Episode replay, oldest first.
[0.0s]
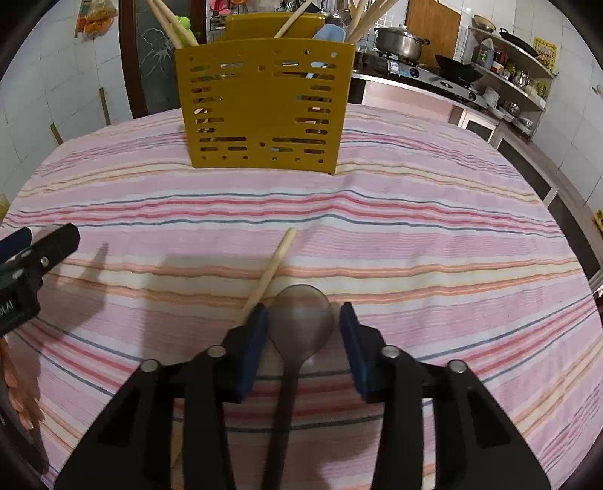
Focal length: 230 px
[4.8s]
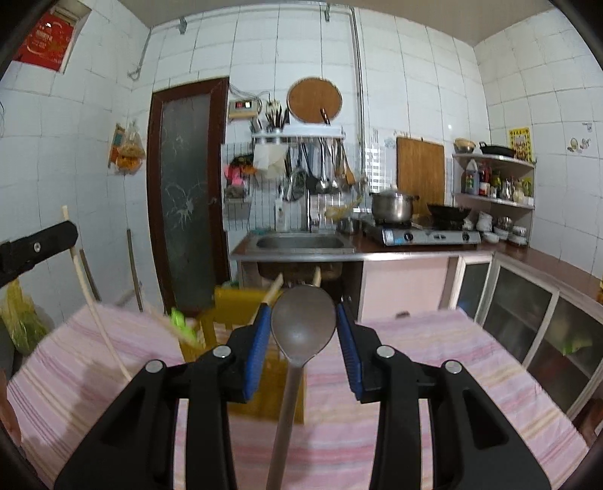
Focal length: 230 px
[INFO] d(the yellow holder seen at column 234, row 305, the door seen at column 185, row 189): 1.490 meters
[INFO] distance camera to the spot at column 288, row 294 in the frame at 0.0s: 0.123 meters
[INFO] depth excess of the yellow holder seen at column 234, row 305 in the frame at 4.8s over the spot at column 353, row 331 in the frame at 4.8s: 0.201 meters
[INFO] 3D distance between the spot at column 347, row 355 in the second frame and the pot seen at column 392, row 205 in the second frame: 1.193 meters
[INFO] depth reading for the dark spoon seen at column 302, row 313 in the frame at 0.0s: 0.118 meters
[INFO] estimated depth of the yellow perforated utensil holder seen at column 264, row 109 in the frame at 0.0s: 0.174 meters
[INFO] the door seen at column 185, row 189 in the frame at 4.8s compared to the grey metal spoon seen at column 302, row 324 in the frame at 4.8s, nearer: the grey metal spoon
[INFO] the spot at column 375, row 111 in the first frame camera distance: 0.341 meters
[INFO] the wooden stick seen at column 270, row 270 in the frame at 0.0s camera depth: 0.145 meters
